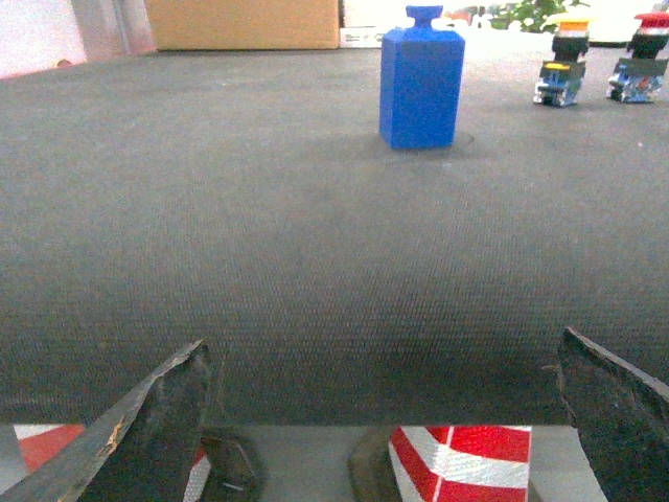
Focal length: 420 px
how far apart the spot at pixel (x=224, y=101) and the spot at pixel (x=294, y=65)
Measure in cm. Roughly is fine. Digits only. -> 32
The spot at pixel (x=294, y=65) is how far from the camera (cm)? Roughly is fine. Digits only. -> 73
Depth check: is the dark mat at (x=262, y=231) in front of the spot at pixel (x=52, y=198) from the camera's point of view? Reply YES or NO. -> YES
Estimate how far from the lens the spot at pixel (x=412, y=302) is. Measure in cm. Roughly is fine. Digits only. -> 16
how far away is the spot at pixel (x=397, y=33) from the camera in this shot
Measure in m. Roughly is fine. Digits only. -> 0.27
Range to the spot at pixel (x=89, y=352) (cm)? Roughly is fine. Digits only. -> 16
